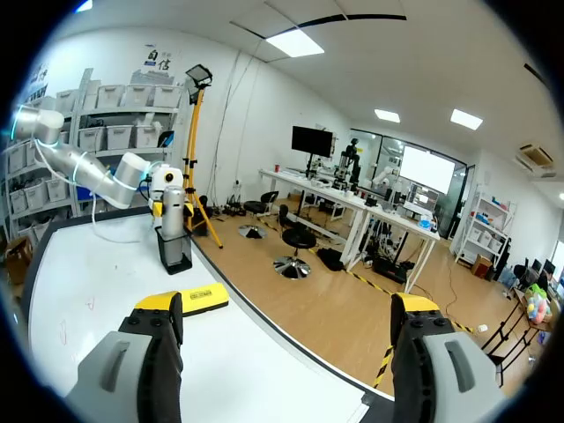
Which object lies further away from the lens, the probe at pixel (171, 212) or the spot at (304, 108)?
The spot at (304, 108)

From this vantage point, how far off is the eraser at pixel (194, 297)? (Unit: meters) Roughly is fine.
0.30 meters

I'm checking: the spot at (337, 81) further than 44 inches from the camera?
Yes

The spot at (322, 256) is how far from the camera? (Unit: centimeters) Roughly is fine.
207 centimeters

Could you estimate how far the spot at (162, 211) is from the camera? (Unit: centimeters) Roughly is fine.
33 centimeters

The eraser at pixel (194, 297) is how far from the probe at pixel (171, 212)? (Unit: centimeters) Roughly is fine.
18 centimeters

